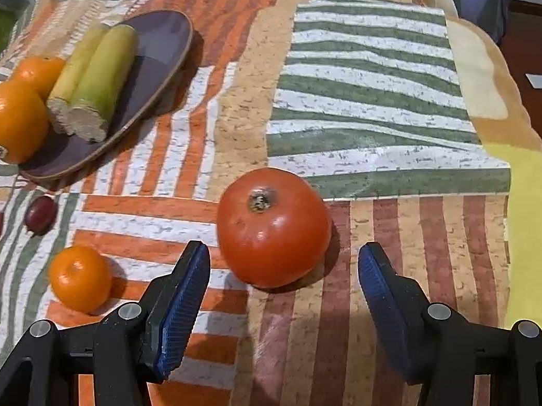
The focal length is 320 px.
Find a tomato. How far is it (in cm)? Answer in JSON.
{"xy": [272, 220], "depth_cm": 11.5}
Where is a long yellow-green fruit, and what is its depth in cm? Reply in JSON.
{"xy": [94, 100], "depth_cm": 18.7}
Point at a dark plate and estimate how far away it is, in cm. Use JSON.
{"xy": [166, 32], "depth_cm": 24.4}
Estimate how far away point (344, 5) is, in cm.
23.8
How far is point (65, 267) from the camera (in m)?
0.124
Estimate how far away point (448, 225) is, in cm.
13.8
